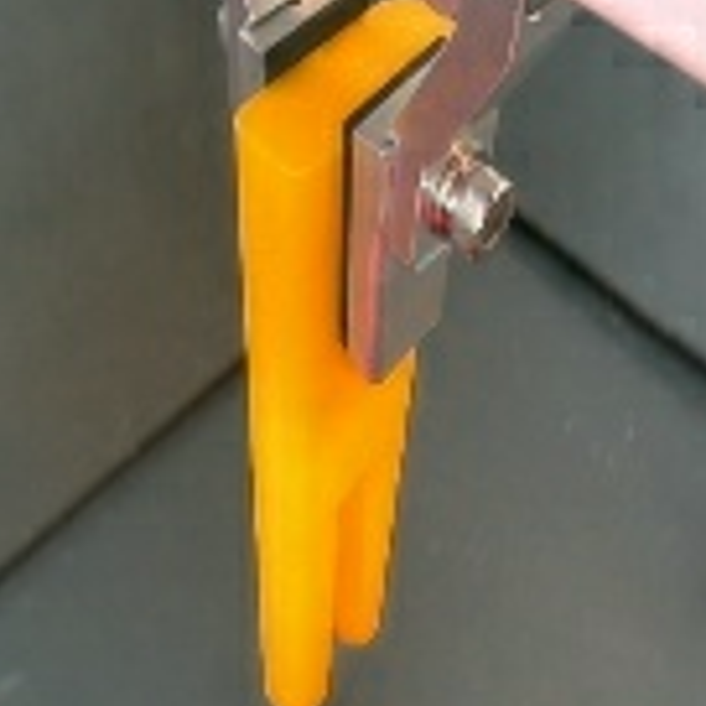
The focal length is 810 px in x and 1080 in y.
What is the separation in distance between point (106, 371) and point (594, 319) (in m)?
0.21

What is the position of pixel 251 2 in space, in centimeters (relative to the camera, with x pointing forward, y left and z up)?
(12.6, 1.6, 4.0)

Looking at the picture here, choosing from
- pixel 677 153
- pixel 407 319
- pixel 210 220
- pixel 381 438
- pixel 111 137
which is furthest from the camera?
pixel 677 153

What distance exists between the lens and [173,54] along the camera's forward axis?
32.8 centimetres

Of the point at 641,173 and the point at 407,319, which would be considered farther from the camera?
the point at 641,173

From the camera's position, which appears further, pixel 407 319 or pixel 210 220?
pixel 210 220

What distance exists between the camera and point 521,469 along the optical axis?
0.33 meters

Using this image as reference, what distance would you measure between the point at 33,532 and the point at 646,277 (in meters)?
0.27

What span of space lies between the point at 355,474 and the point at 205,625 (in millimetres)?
125

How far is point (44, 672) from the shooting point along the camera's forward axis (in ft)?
0.90

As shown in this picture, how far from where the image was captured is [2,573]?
28.9 centimetres

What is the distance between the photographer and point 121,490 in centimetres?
31.5

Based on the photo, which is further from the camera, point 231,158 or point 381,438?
point 231,158

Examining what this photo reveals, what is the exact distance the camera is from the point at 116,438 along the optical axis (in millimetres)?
312

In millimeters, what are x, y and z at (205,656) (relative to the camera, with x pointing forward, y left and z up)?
(281, 53, -81)

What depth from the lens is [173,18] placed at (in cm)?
32.8

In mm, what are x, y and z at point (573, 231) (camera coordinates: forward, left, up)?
(384, -101, 41)

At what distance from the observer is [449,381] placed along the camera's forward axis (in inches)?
13.87

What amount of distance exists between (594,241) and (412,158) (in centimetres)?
28.2

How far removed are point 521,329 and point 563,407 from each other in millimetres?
36

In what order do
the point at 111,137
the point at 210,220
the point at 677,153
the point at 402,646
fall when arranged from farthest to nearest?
the point at 677,153, the point at 210,220, the point at 111,137, the point at 402,646

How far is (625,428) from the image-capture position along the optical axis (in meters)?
0.34

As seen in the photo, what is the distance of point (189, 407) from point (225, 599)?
71mm
